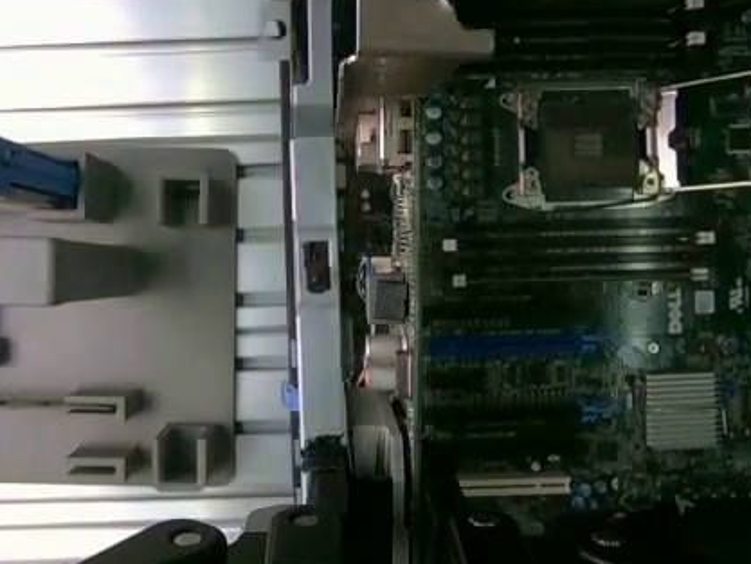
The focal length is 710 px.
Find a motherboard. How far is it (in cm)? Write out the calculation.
Location: (618, 325)
Endpoints: (607, 75), (631, 507)
Apparent size = √((631 − 607)² + (507 − 75)²) = 433 px
Actual size ≈ 25.5 cm
Depth = focal length × actual size ÷ apparent size = 710 × 25.5 ÷ 433 = 41.8 cm
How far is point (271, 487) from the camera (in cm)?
43.3
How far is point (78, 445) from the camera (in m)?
0.429
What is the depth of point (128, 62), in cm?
43.8
